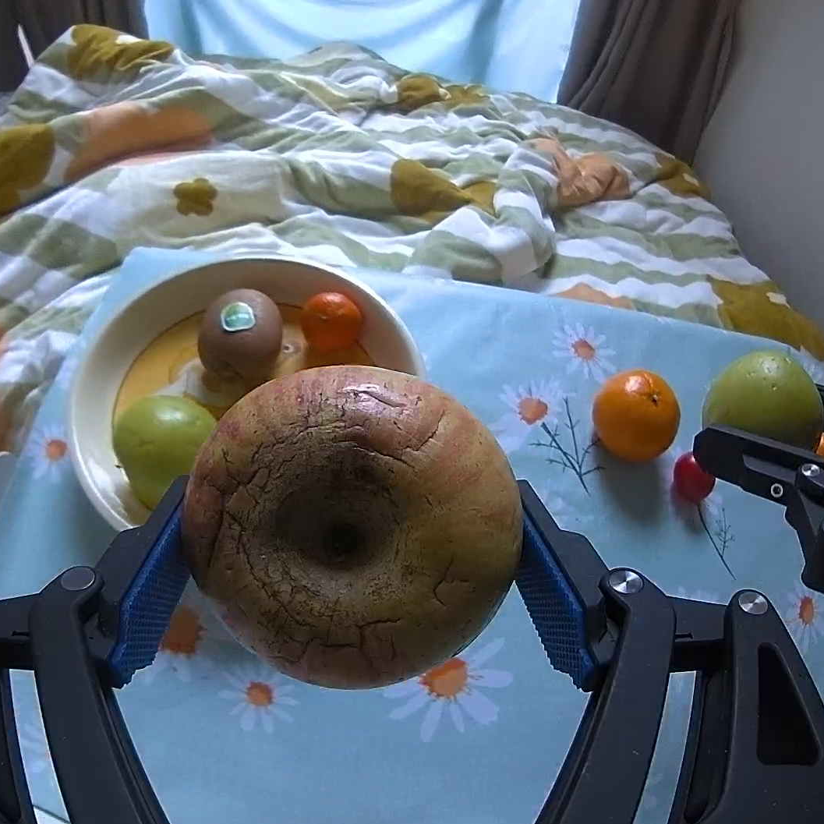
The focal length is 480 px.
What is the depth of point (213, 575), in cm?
8.5
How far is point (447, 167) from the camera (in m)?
0.808
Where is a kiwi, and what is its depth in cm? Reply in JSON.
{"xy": [242, 327], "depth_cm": 25.8}
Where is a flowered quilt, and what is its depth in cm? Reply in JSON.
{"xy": [73, 175], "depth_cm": 66.0}
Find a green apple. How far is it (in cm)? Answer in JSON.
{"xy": [160, 432], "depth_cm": 20.1}
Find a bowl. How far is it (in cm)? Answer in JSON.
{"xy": [289, 281], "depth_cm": 30.5}
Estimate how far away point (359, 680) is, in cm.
7.8
